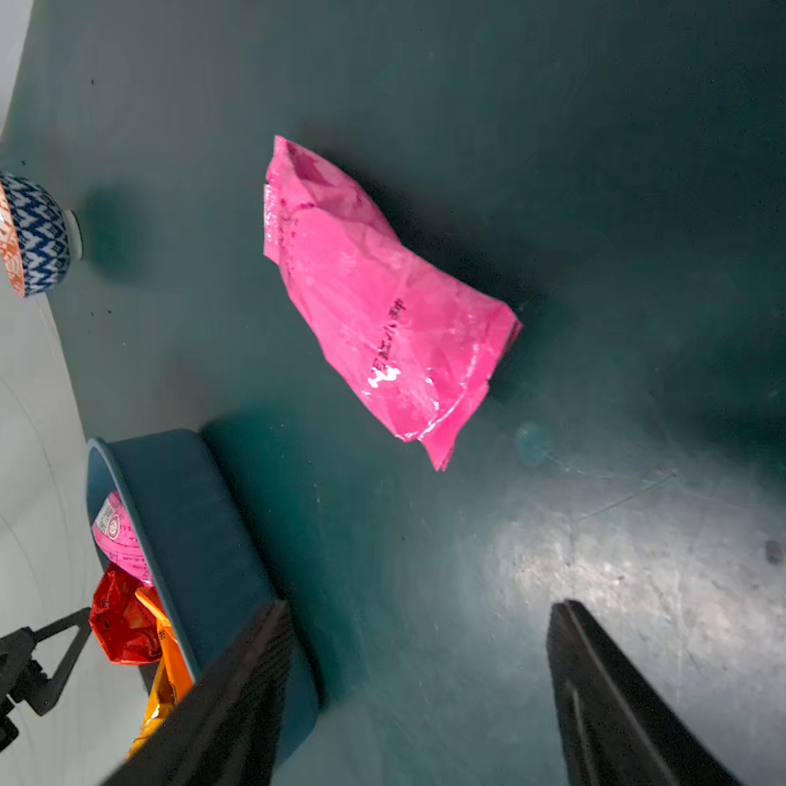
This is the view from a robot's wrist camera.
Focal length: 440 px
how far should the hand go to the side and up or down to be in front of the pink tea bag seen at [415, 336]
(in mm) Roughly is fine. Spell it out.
six millimetres to the right / forty millimetres up
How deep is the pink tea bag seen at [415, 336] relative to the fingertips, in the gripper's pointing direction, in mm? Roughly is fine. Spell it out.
sixty-eight millimetres
